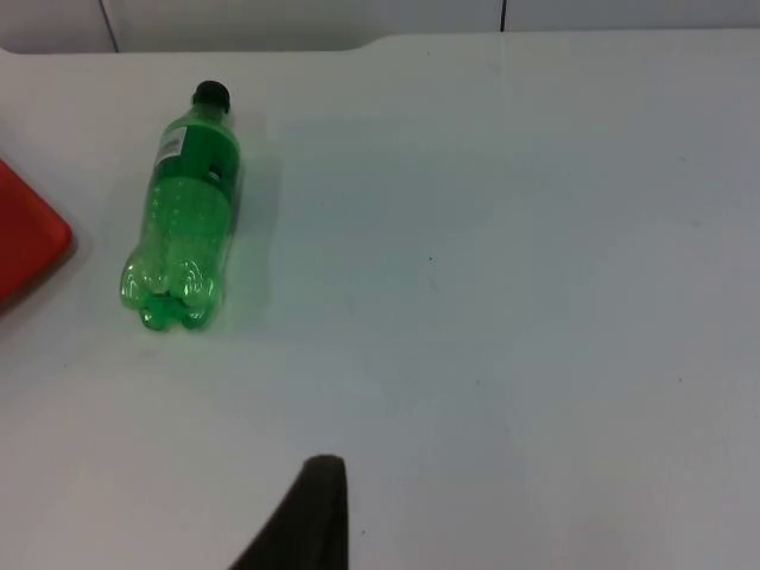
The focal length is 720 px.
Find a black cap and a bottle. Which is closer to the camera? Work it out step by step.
Black cap: pixel (209, 94), depth ≈ 59.8 cm
Bottle: pixel (172, 272), depth ≈ 46.9 cm
Compare the depths: 46.9 < 59.8
Closer: bottle
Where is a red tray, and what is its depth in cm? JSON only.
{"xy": [36, 236], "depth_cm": 55.0}
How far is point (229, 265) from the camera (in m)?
0.532
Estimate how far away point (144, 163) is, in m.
0.611
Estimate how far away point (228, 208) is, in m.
0.525
